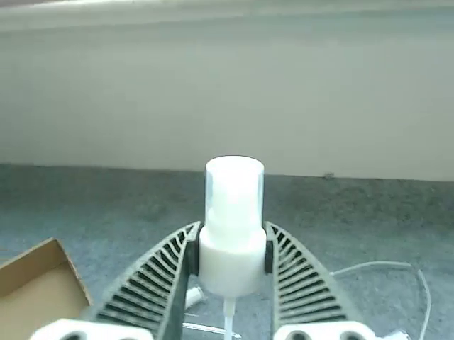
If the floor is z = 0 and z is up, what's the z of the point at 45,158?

It's 2.0 centimetres up.

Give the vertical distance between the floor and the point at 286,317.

It's 25.0 centimetres up.

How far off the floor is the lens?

It's 33.2 centimetres up.

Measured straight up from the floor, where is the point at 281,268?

It's 24.2 centimetres up.

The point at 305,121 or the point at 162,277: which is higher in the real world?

It's the point at 162,277.

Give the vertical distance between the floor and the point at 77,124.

It's 9.1 centimetres up.

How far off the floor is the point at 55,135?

Its height is 7.0 centimetres.

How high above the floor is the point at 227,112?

It's 11.2 centimetres up.

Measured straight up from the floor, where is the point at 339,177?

Its height is 0.0 centimetres.

